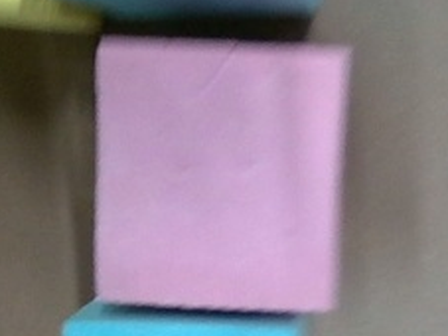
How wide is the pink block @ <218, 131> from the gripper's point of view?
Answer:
Around 5.8 cm.
